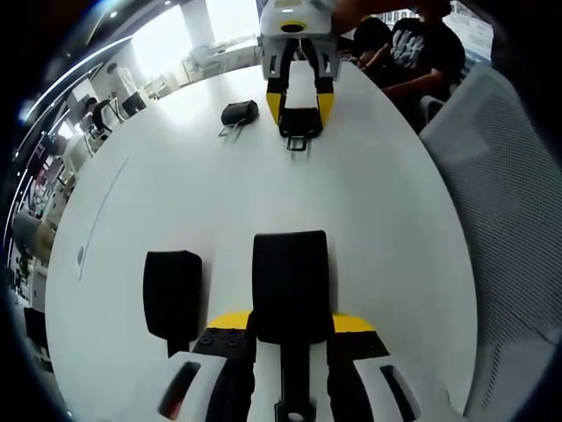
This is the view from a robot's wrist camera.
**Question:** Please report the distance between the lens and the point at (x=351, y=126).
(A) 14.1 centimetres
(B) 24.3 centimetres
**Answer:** (B) 24.3 centimetres

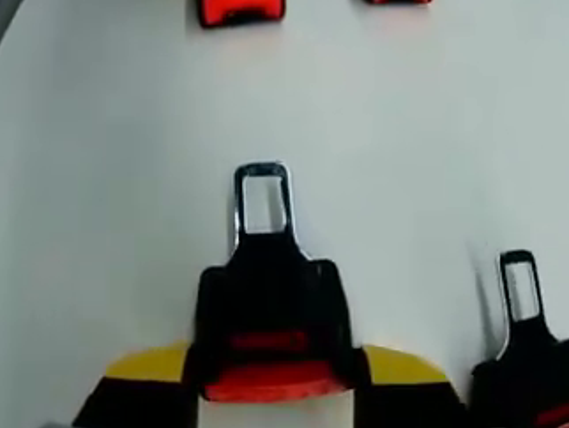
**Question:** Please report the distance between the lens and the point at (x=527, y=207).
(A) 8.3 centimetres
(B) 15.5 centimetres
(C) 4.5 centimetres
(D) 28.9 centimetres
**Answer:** (B) 15.5 centimetres

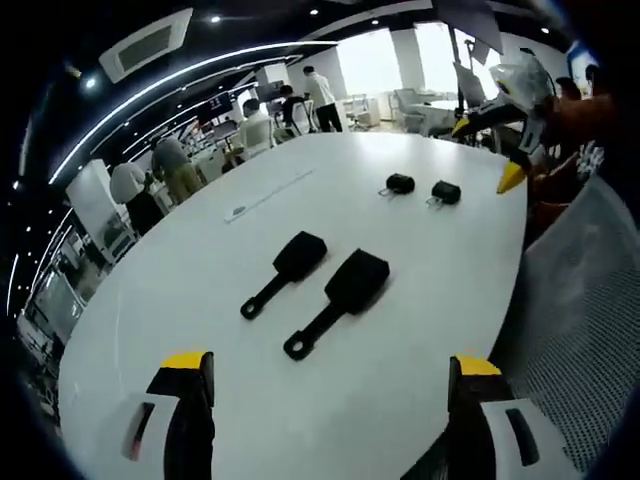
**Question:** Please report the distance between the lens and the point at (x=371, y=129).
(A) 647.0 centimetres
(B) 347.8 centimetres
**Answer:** (B) 347.8 centimetres

